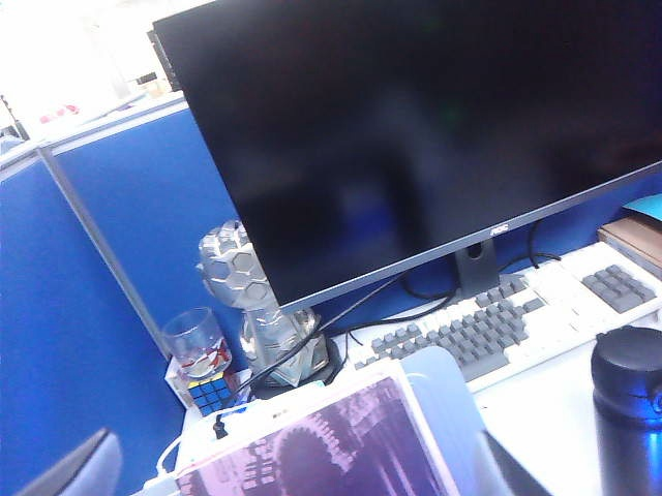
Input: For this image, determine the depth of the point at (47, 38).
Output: 136.6 in
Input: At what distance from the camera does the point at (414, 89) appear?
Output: 20.8 in
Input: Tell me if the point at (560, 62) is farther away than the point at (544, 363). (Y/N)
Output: N
